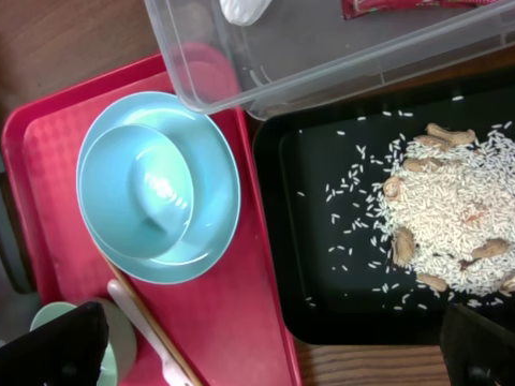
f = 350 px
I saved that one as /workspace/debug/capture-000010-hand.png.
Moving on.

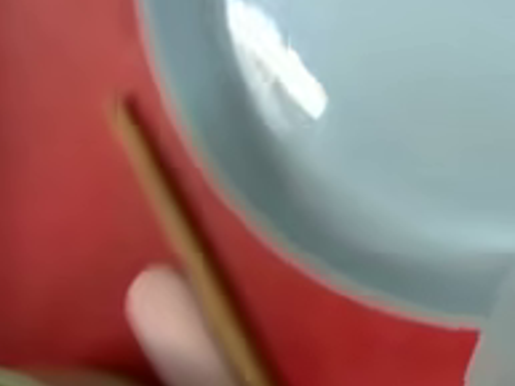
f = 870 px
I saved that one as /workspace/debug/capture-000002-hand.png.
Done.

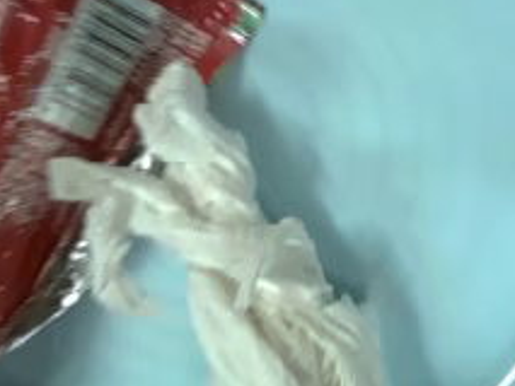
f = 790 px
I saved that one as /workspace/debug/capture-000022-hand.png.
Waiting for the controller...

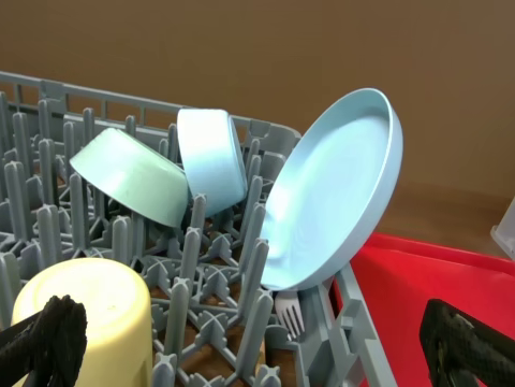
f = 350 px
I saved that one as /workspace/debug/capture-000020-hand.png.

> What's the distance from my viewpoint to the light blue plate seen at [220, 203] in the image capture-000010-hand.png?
0.324 m
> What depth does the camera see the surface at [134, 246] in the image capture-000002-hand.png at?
0.268 m
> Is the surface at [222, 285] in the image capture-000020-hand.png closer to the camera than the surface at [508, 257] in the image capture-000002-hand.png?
nope
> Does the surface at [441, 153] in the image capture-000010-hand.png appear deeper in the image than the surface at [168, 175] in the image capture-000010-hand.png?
nope
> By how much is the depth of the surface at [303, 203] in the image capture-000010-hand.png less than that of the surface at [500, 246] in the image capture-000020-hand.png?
0.220 m
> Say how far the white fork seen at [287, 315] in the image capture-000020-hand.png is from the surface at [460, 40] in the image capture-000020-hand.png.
0.535 m
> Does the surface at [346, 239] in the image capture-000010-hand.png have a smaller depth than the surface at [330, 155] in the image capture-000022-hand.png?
nope
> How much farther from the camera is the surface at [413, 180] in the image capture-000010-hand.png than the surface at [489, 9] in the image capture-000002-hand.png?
0.055 m
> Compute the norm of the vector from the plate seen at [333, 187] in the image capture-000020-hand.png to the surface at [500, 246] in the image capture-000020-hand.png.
0.378 m
